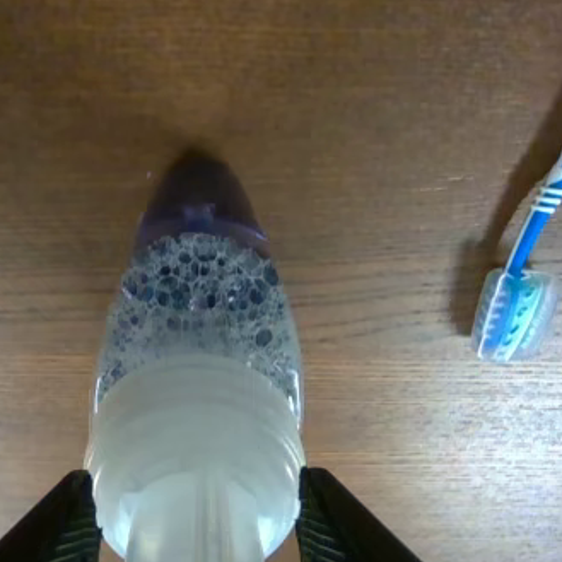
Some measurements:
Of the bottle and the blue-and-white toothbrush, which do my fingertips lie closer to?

The bottle

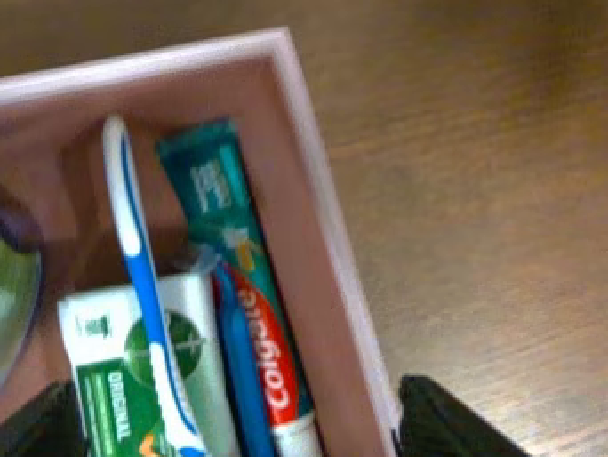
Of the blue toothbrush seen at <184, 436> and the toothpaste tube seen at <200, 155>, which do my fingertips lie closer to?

The blue toothbrush

